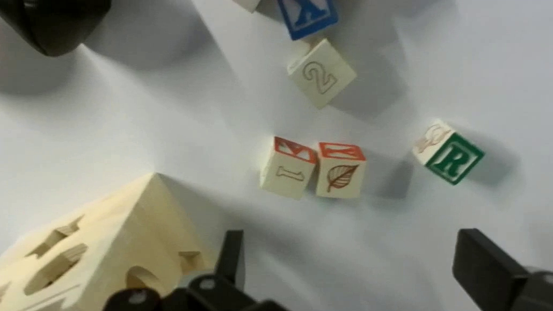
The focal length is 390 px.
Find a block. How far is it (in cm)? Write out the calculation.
Location: (447, 153)
Opposite edges: (423, 135), (469, 171)
Apparent size = √((469 − 423)² + (171 − 135)²) = 58 px
Actual size ≈ 3.9 cm
Distance from the camera = focal length × actual size ÷ apparent size = 390 × 3.9 ÷ 58 = 26.2 cm
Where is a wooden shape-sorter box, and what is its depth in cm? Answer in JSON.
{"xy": [125, 245], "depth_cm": 22.2}
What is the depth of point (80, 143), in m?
0.286
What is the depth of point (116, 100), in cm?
27.2
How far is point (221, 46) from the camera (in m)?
0.256
